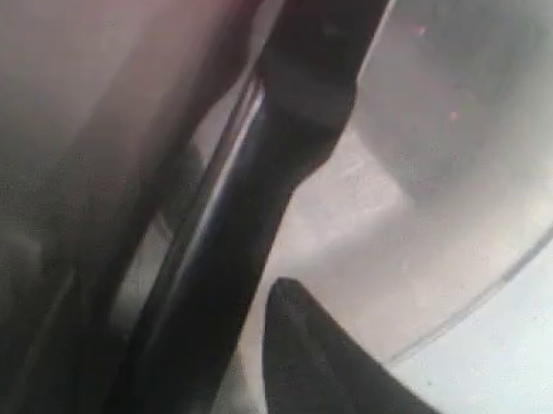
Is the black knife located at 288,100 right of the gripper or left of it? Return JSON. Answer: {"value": "right"}
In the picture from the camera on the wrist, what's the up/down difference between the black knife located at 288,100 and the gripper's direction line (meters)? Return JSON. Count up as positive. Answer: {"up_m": 0.050}
